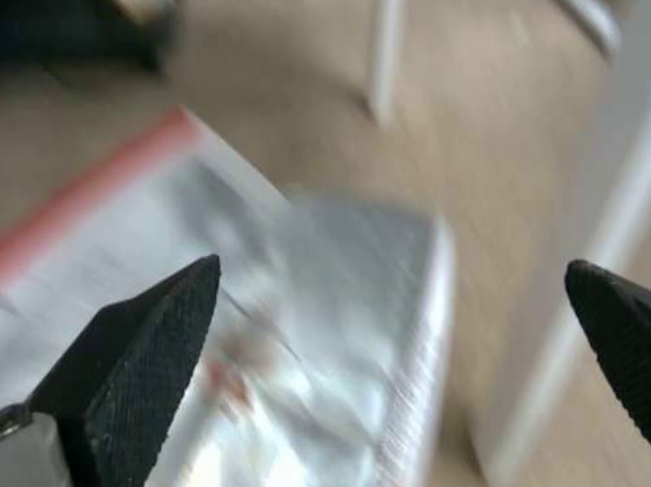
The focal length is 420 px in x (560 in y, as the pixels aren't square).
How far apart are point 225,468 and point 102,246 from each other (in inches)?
9.10

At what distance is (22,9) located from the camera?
0.820 metres

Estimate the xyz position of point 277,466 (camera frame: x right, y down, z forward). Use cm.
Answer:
(-4.9, 17.3, 43.4)

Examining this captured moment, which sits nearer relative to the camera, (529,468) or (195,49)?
(529,468)

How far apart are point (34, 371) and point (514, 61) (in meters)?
0.916

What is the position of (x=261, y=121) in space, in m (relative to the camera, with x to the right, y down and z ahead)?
(-0.116, -0.165, 0.777)

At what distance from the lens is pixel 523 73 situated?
2.793 ft

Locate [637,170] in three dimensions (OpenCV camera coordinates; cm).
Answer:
(17.0, -3.0, 21.7)

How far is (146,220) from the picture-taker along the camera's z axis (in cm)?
29.6

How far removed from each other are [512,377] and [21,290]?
356 mm

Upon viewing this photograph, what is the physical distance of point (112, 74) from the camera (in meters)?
0.847

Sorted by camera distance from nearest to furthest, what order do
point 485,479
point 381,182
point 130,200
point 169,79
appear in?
point 130,200 < point 485,479 < point 381,182 < point 169,79

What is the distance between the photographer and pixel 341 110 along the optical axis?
2.600 feet

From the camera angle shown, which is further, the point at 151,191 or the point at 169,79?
the point at 169,79

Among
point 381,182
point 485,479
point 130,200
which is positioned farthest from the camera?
point 381,182

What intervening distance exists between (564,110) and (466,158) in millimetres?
245

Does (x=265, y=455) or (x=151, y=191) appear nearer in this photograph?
(x=151, y=191)

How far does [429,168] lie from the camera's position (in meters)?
0.687

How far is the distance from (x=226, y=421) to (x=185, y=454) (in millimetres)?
46

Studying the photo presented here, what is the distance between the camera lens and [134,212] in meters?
0.288

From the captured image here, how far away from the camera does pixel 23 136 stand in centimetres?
74.1

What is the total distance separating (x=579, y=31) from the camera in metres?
0.952

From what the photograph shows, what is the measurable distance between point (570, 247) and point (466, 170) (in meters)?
0.432
